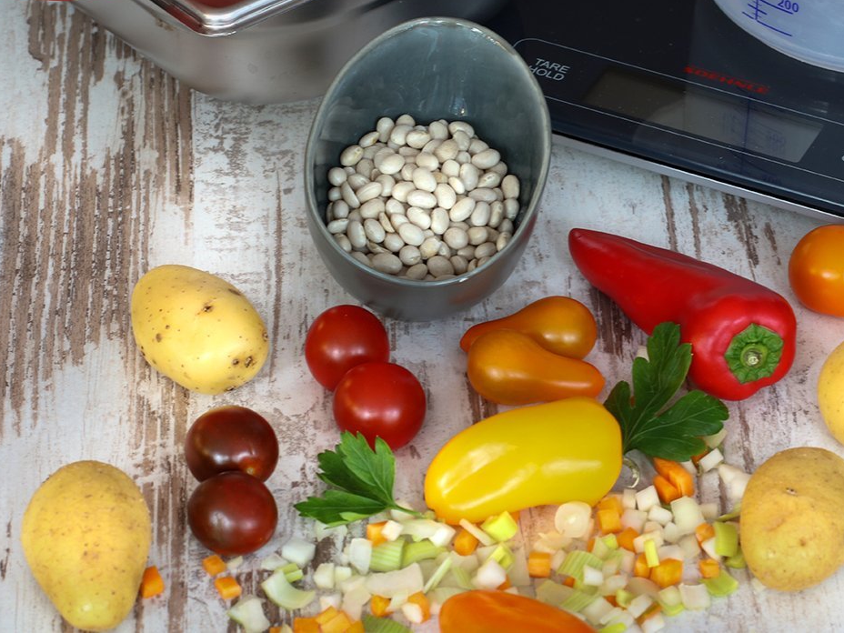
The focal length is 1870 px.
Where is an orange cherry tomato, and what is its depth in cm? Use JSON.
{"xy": [527, 371], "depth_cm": 67.6}
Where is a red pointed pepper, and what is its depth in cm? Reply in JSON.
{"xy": [698, 306], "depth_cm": 69.0}
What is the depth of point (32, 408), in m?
0.686
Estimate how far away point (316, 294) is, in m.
0.725
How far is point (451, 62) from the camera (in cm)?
72.1
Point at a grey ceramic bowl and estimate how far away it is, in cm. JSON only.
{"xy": [427, 96], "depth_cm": 73.5}
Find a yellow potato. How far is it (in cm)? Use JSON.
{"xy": [800, 517], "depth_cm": 63.1}
